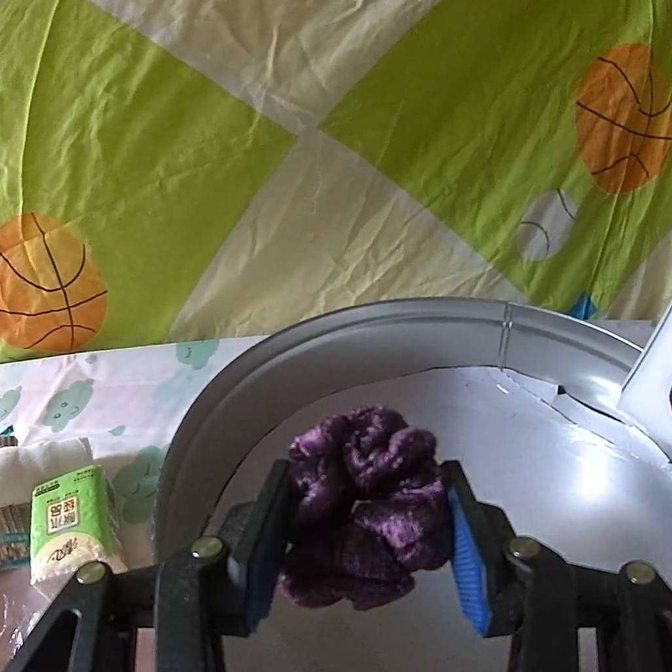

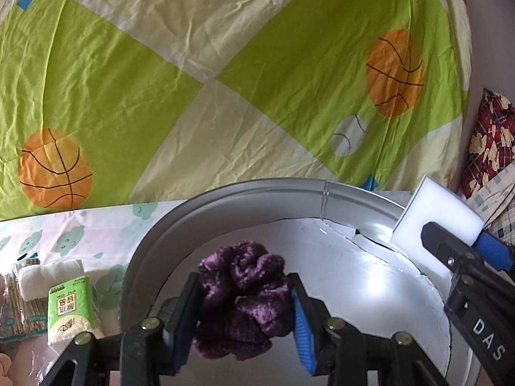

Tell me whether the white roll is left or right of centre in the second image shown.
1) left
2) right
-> 1
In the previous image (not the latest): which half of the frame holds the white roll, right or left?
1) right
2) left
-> 2
